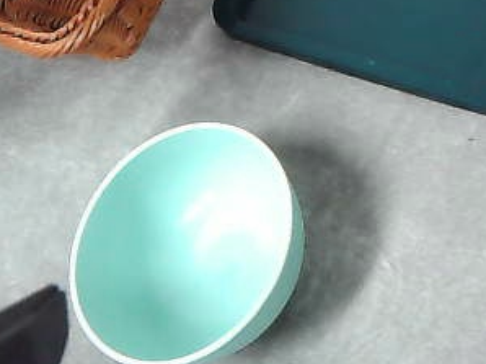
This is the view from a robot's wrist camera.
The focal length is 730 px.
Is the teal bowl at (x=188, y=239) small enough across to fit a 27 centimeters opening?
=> yes
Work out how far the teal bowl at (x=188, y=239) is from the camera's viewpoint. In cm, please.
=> The teal bowl at (x=188, y=239) sits about 40.2 centimeters away.
